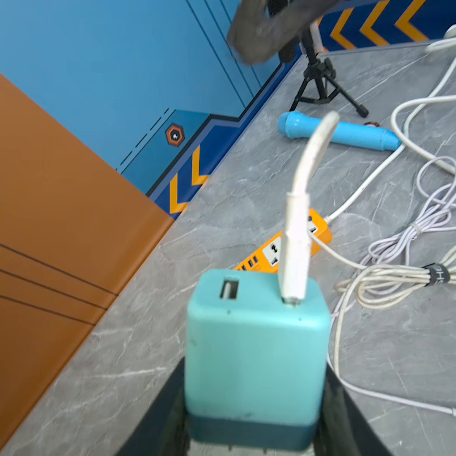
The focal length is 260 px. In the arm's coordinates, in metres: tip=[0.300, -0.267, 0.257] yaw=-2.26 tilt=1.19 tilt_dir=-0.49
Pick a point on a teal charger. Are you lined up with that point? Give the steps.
Teal charger: pixel (257, 344)
Going straight down, the gripper lands at: (253, 368)
Gap right in the image ≈ 0.016 m
Gap up in the image ≈ -0.001 m
Image right, in the arm's axes = (cos(yaw), sin(yaw)) = (cos(-2.26), sin(-2.26)) = (-0.636, -0.772)
Image up, in the arm's axes = (-sin(yaw), cos(yaw)) = (0.772, -0.636)
Move = gap right × image right + gap up × image up = 0.016 × (-0.636, -0.772) + (-0.001) × (0.772, -0.636) = (-0.011, -0.012) m
New position = tip + move = (0.300, -0.267) + (-0.011, -0.012) = (0.289, -0.279) m
Length of the move = √((-0.011)² + (-0.012)²) = 0.016 m
Lined up (within 0.02 m)? 0.016 < 0.02, so yes
